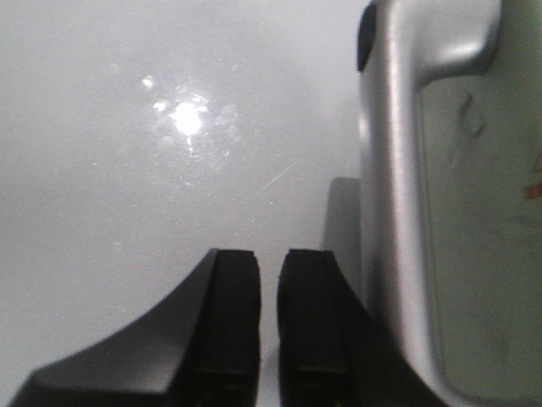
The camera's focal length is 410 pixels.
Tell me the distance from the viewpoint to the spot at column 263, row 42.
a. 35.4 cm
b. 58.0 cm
a. 35.4 cm
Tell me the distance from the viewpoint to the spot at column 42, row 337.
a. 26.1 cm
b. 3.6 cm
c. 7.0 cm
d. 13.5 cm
a. 26.1 cm
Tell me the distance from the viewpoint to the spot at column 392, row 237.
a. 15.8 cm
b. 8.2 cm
a. 15.8 cm
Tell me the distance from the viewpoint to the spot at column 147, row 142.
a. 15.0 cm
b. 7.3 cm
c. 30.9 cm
c. 30.9 cm
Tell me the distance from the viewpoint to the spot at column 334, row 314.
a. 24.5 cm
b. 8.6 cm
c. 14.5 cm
b. 8.6 cm
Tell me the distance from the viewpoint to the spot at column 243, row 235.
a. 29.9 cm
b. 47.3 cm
a. 29.9 cm
